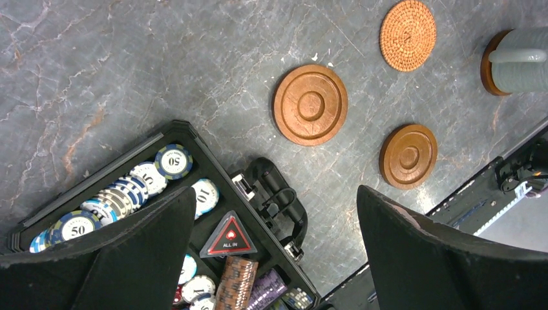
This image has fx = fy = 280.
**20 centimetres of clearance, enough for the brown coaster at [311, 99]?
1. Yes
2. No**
1

